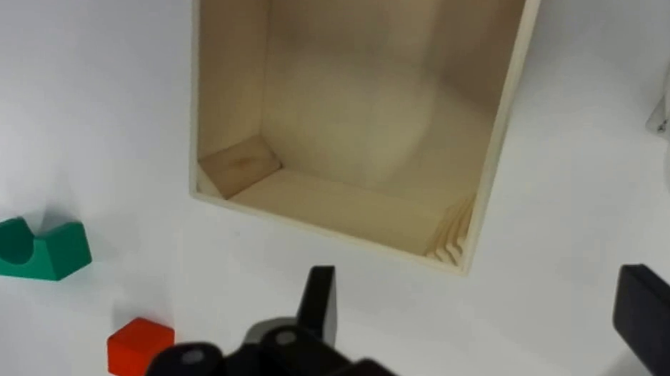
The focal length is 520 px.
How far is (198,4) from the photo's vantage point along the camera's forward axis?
0.217 meters

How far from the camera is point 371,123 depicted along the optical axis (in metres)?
0.262

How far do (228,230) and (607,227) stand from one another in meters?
0.208

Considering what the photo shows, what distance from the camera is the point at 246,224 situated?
1.021ft

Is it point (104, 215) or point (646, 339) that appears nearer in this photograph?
point (646, 339)

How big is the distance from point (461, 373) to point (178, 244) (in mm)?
189

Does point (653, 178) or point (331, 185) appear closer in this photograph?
point (653, 178)

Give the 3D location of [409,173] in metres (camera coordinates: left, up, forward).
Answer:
(-0.038, 0.008, 0.263)

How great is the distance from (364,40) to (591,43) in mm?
101

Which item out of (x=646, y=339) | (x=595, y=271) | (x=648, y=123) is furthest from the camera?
(x=595, y=271)

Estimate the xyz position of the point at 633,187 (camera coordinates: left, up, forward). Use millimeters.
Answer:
(-136, 1, 229)

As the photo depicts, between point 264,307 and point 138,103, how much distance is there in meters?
0.140

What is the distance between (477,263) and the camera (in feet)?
0.878

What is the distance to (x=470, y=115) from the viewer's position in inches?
9.60

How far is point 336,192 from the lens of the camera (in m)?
0.265

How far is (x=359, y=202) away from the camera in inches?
10.10

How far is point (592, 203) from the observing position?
0.778ft

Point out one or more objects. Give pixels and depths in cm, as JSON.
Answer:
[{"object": "green notched block", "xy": [35, 250], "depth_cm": 33.6}, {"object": "pale wooden box", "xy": [363, 82], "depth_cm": 25.8}, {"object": "red block", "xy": [140, 349], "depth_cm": 33.2}]
